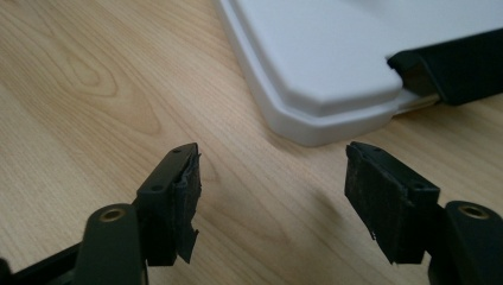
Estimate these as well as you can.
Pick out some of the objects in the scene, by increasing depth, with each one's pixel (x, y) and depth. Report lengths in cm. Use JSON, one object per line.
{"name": "black plastic part", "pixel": [460, 71], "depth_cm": 10.2}
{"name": "white plastic case", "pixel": [318, 71], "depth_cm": 11.3}

